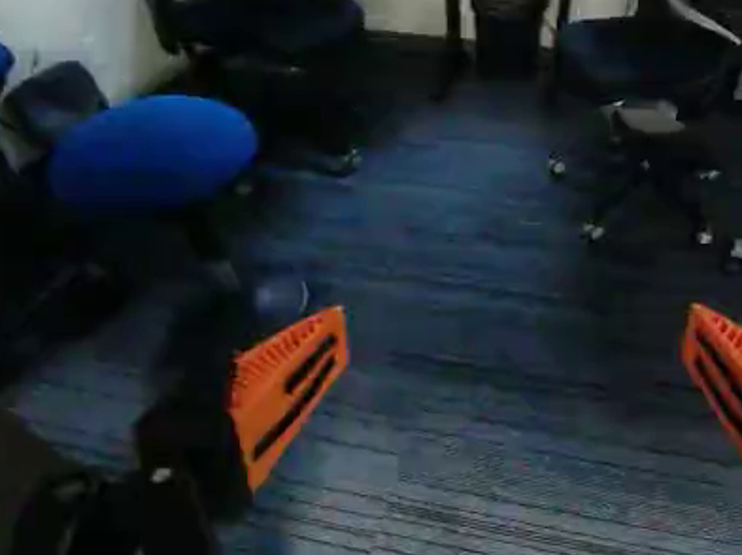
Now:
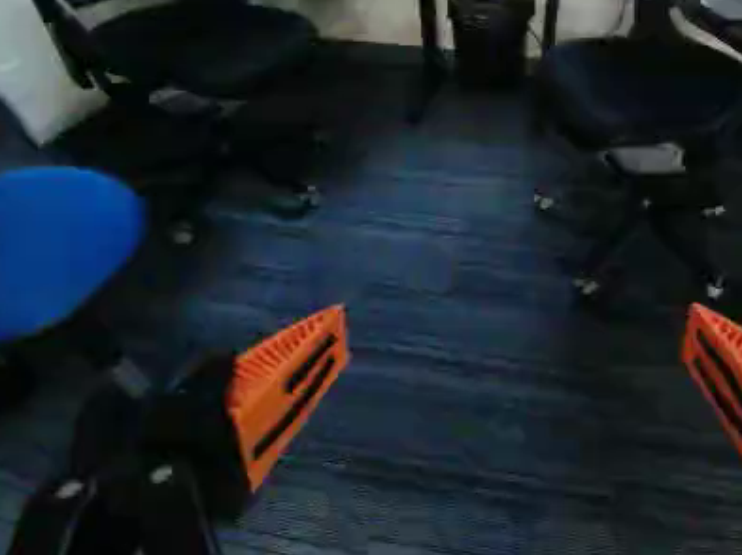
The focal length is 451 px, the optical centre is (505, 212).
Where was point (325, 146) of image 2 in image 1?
[361, 119]
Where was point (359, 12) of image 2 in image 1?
[390, 5]
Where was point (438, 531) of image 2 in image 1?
[472, 405]
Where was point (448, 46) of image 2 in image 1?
[470, 36]
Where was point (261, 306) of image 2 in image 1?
[314, 245]
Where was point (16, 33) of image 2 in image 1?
[97, 12]
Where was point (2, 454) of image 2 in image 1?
[107, 346]
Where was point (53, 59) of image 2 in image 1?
[126, 37]
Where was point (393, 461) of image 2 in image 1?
[433, 356]
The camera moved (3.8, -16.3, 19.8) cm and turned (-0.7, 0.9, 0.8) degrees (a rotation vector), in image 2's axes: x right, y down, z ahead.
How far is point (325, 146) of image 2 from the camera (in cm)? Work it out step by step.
Match in image 1: (361, 119)
Lens distortion: small
Without the rotation = (361, 119) rotated by (0.7, -0.9, -0.8) degrees = (351, 115)
Shift in y = 115 - 146 = -31 px
Pixels from centre = 115 - 212 = -97 px
Depth = (focal length * move down - pixels from centre * move ahead) / shift = (451 * (-16.3) - (-97) * 19.8) / (-31) = (-7351.3 - (-1920.6)) / (-31) = -5430.7 / (-31) = 175.2 cm
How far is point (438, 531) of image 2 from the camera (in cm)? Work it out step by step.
Match in image 1: (472, 405)
Lens distortion: small
Without the rotation = (472, 405) rotated by (0.7, -0.9, -0.8) degrees = (468, 399)
Shift in y = 399 - 531 = -132 px
Pixels from centre = 399 - 212 = 187 px
Depth = (focal length * move down - pixels from centre * move ahead) / shift = (451 * (-16.3) - 187 * 19.8) / (-132) = (-7351.3 - 3702.6) / (-132) = -11053.9 / (-132) = 83.7 cm
